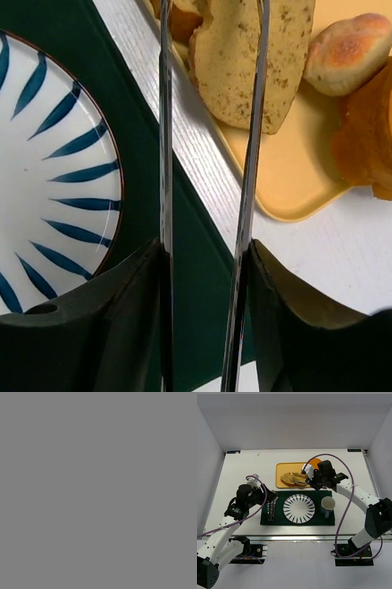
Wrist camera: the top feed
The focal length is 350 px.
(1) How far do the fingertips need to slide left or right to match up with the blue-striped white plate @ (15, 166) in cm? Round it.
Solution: 13 cm to the left or so.
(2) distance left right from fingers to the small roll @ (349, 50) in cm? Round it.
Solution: 9 cm to the right, more or less.
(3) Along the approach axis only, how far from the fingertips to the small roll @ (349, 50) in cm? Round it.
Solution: 15 cm more.
